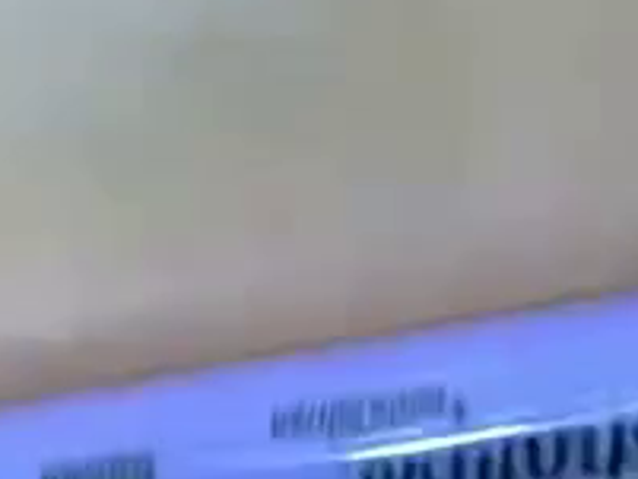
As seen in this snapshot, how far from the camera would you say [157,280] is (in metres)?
0.092

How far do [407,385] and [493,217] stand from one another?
1.5 cm

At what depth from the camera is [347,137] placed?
7.6 cm

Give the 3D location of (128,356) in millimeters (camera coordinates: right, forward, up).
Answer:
(-17, 100, -11)

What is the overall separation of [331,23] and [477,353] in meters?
0.027

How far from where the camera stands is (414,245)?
0.085m

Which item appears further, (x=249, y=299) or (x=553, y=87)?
(x=249, y=299)

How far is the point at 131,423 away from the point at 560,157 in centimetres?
4.1

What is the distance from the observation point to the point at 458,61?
69 mm

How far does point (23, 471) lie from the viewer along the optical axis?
0.090 metres

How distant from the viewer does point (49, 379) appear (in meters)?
0.102

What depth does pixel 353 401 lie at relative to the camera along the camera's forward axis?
0.079 metres

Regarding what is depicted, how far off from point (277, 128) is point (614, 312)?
2.8 centimetres

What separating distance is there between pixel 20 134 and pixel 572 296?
0.150 ft

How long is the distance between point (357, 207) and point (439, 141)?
0.40 inches

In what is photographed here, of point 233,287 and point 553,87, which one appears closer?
point 553,87

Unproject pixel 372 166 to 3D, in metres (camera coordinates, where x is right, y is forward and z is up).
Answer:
(0.004, 0.078, 0.005)

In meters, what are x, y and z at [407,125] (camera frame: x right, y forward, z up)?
(0.007, 0.074, 0.008)

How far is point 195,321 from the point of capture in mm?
96

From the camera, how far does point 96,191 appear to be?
0.275ft
